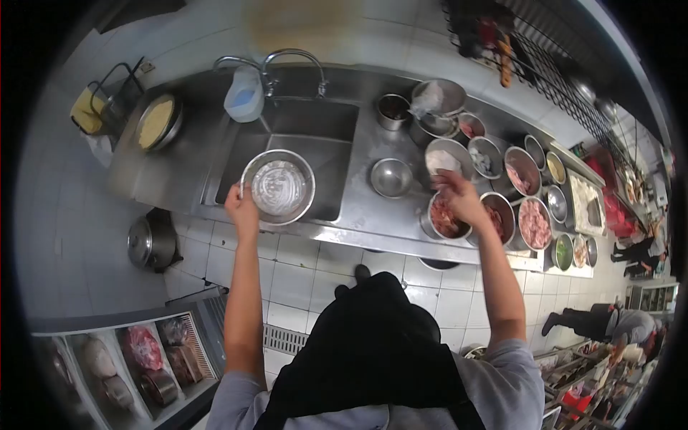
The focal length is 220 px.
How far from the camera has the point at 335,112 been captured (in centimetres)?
98.8

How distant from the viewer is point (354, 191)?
0.711 meters

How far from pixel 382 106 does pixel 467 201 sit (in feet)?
1.525

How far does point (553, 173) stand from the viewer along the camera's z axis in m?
0.613

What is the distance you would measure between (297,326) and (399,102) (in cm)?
137.9

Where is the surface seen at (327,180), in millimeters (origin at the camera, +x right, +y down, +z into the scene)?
(-101, -217, 1018)

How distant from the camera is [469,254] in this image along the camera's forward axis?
0.636m

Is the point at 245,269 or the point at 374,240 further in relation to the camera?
the point at 374,240

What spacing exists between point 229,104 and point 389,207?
67.9 centimetres

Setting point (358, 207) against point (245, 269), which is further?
point (358, 207)

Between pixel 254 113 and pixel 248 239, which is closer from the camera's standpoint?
pixel 248 239

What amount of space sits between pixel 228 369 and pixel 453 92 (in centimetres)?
90.8

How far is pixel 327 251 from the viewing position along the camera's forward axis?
145.5 centimetres

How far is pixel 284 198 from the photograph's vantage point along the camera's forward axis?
23.59 inches

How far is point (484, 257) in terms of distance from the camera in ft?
1.273

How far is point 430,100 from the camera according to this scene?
1.687 ft

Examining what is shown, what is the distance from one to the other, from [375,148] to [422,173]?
0.187 meters

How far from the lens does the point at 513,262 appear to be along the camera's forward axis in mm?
619

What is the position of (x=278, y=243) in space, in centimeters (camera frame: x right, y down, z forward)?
(-48.1, 11.7, 145.3)

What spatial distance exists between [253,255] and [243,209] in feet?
0.329

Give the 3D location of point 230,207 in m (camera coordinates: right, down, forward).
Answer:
(-0.257, -0.041, 0.428)
